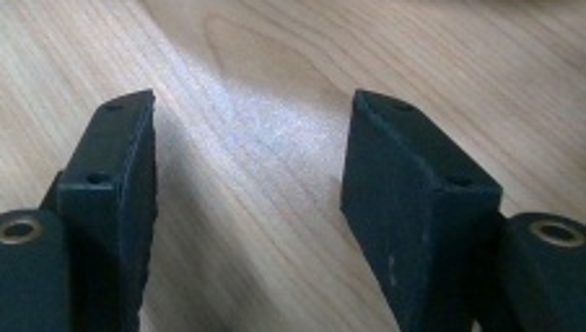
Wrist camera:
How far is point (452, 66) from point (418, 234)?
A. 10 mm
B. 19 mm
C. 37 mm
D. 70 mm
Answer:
D. 70 mm
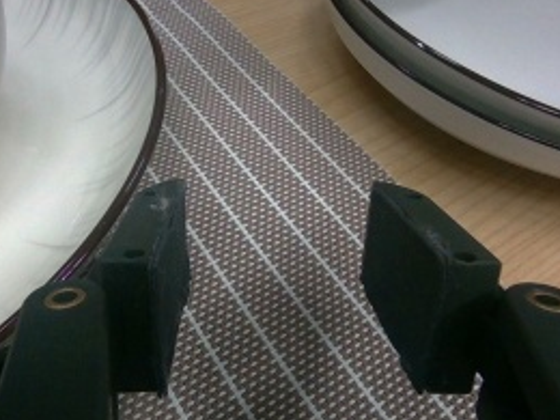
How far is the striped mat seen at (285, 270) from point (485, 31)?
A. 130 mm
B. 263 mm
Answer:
A. 130 mm
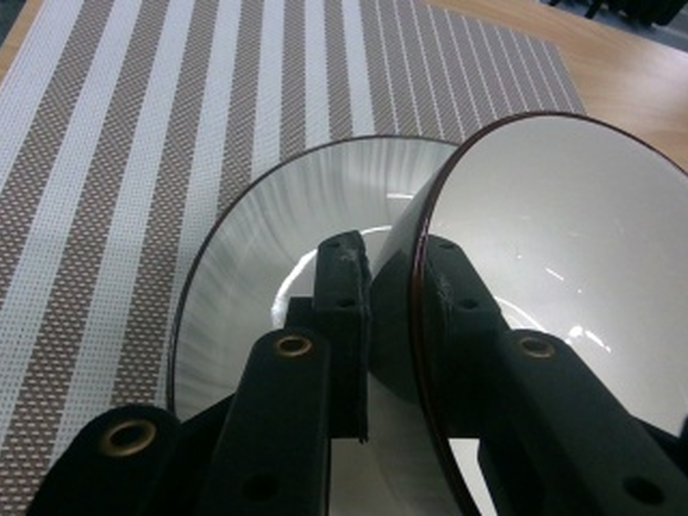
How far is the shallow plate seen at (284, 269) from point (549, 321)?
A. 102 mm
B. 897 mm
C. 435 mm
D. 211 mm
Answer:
A. 102 mm
